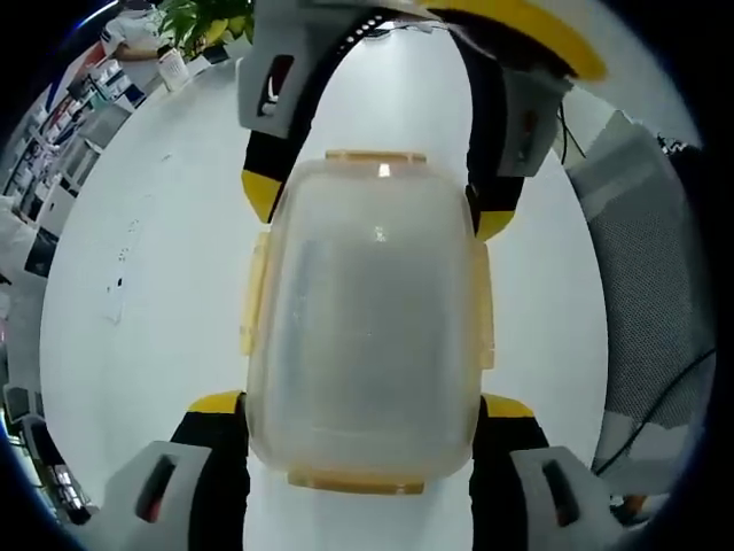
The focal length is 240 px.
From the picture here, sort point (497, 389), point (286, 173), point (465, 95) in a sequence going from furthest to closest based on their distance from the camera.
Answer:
point (465, 95) > point (497, 389) > point (286, 173)

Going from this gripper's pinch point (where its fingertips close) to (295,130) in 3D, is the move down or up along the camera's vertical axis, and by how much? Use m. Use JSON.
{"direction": "up", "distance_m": 0.106}

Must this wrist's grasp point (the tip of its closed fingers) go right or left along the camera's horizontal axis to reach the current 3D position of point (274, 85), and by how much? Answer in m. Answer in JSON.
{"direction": "left", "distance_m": 0.026}

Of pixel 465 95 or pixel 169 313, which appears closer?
pixel 169 313

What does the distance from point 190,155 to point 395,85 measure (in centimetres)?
31.9

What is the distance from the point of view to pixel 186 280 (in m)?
0.191

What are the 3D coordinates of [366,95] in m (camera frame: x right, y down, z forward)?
(0.005, -0.261, 0.264)

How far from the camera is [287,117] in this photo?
66 millimetres

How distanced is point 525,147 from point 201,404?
0.162 m

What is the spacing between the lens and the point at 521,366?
0.529 feet

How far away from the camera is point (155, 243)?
0.206 meters

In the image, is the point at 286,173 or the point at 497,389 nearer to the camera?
the point at 286,173

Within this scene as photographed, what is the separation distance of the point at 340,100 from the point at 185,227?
25.5cm

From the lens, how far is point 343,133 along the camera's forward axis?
0.236 metres

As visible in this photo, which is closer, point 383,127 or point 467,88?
point 383,127

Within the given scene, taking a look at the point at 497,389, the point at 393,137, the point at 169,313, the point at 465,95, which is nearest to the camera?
the point at 497,389

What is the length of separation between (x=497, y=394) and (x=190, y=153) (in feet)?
1.512

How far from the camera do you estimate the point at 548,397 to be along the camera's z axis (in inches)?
5.93

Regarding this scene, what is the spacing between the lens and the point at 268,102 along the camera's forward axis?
0.205 feet

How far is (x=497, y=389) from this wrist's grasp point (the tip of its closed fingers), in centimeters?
11.7

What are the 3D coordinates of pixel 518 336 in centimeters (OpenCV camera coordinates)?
(12.9, 4.3, 16.8)

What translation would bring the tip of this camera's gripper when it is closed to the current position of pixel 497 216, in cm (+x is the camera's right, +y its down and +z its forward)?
(6.7, -8.3, -2.4)

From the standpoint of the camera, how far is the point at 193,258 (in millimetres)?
197

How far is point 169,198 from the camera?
0.226 m

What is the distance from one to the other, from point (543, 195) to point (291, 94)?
28.0 centimetres

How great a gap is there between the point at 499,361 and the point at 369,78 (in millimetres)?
415

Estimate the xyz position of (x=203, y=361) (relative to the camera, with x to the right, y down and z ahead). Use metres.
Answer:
(-0.137, 0.066, 0.169)
